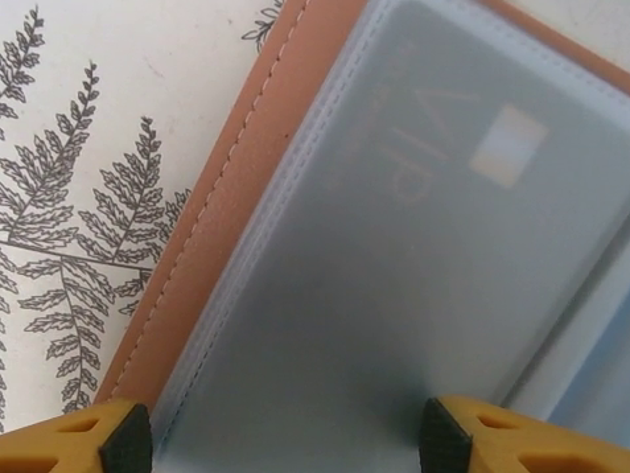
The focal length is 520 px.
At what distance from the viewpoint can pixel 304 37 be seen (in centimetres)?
8.5

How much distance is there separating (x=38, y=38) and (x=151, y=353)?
59 mm

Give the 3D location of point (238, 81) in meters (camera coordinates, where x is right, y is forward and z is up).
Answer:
(-0.013, 0.089, 0.027)

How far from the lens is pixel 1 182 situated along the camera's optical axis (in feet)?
0.296

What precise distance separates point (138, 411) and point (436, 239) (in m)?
0.057

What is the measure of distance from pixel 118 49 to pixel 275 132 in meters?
0.031

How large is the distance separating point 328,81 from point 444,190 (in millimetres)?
26

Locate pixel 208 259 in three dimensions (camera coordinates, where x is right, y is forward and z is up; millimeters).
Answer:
(-19, 90, -4)

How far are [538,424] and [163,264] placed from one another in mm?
66

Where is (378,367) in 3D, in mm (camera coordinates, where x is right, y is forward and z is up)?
(11, 90, -23)

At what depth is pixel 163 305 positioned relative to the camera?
0.092 meters

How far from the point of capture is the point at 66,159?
0.090 meters

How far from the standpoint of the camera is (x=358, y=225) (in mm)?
86

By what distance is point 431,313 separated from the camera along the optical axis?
3.50 inches

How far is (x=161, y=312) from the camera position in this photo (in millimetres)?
92

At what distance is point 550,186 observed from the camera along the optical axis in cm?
8.6

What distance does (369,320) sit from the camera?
0.089 meters

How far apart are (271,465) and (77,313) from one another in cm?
4.6
